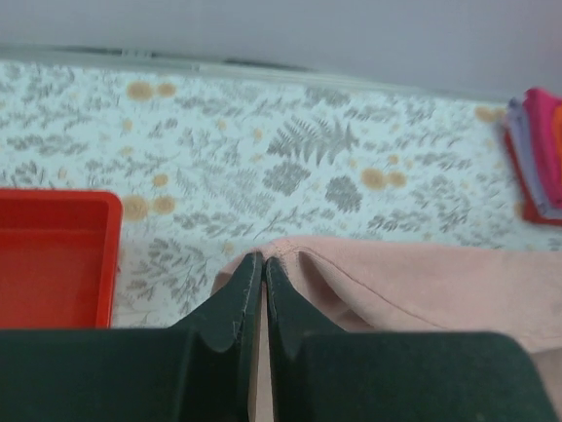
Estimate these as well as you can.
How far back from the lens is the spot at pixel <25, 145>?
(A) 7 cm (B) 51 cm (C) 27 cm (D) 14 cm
(B)
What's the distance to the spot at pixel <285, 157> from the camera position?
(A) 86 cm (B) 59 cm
(B)
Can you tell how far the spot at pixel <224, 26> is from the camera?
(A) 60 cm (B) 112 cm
(A)
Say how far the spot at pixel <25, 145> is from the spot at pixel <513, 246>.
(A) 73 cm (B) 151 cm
(A)
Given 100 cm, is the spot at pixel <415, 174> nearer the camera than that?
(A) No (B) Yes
(B)
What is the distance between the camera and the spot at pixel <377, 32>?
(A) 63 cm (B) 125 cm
(A)
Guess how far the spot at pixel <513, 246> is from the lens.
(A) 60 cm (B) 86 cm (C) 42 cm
(A)
